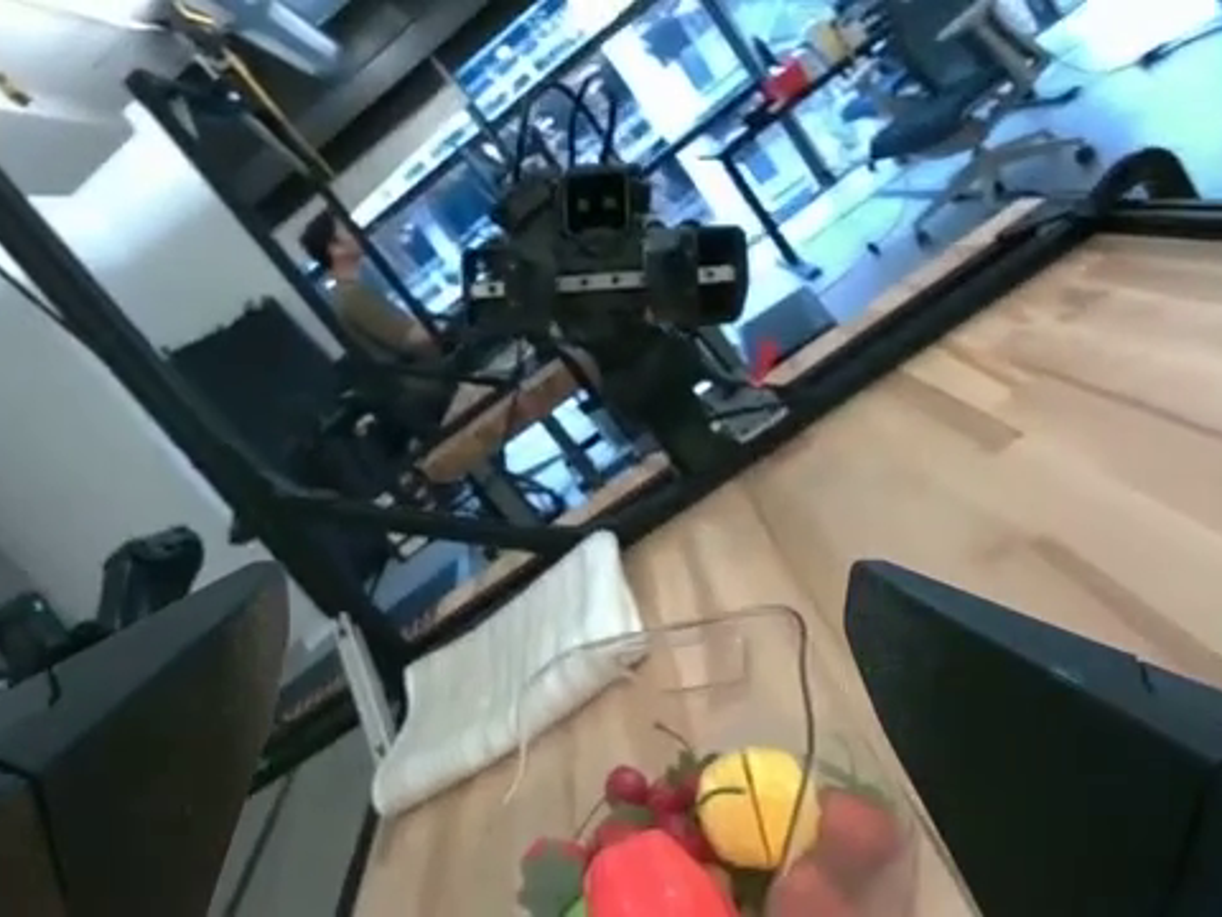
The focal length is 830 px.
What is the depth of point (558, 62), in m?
4.199
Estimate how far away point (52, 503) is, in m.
4.054
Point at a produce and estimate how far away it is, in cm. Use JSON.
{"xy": [752, 785], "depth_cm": 33.2}
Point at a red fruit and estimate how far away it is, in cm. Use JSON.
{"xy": [859, 831], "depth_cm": 33.5}
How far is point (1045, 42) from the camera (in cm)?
383.9
